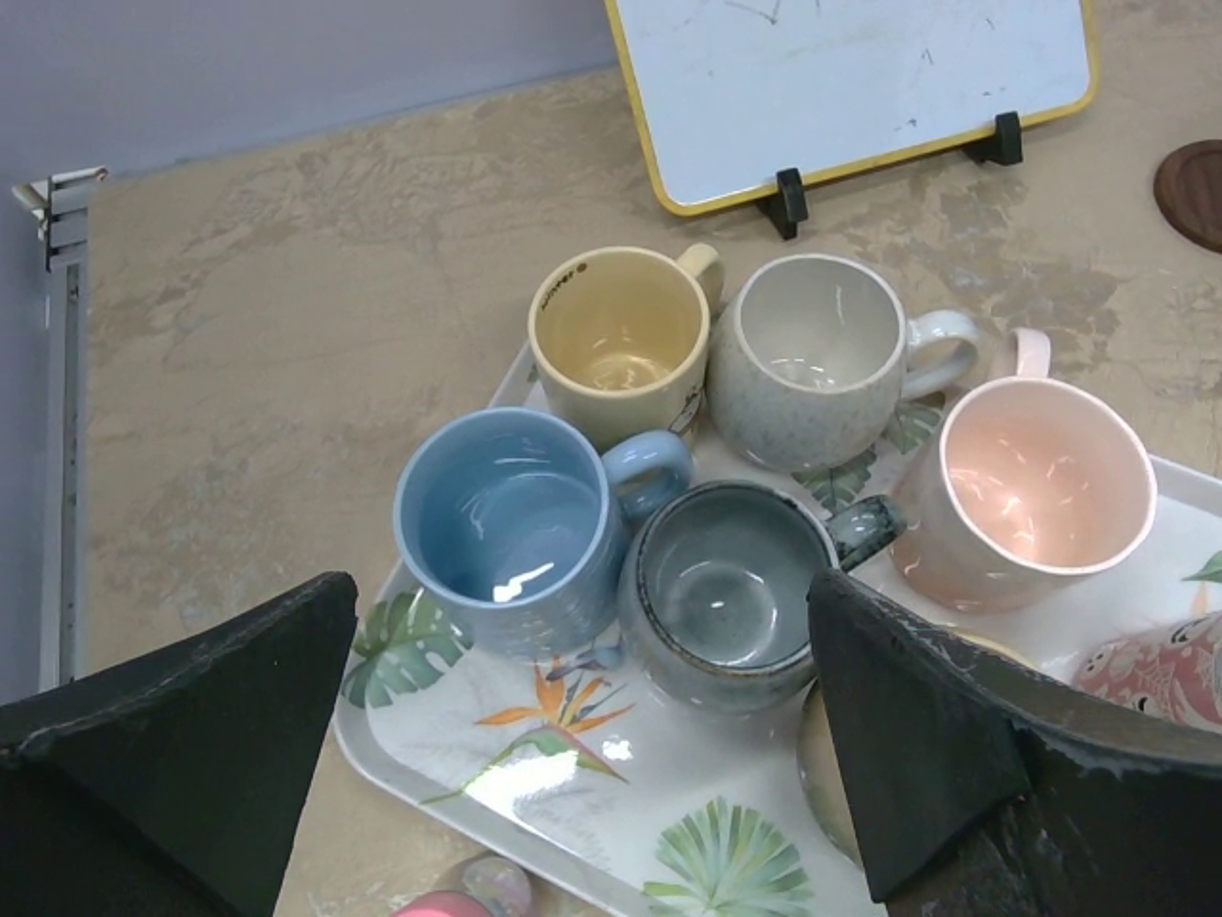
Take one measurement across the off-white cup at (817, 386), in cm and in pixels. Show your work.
Physical size ~ 10.2 cm
Opposite edges: (768, 467), (883, 280)
Size in pixels = sqrt((883 - 768)**2 + (467 - 280)**2) = 220 px
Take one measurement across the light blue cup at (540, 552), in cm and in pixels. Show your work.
Physical size ~ 12.1 cm
Opposite edges: (433, 433), (607, 627)
Size in pixels = sqrt((607 - 433)**2 + (627 - 433)**2) = 261 px
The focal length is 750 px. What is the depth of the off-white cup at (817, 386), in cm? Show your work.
Distance = focal length * physical size / size in pixels = 750 * 10.2 / 220 = 34.8 cm
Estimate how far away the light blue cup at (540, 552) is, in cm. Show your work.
Distance = focal length * physical size / size in pixels = 750 * 12.1 / 261 = 34.8 cm
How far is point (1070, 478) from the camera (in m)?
0.33
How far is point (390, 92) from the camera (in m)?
0.53
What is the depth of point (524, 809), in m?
0.34
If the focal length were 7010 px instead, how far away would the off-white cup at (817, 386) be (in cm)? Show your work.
Distance = focal length * physical size / size in pixels = 7010 * 10.2 / 220 = 325.0 cm
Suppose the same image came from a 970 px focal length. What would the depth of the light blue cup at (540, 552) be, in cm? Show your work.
Distance = focal length * physical size / size in pixels = 970 * 12.1 / 261 = 45.0 cm
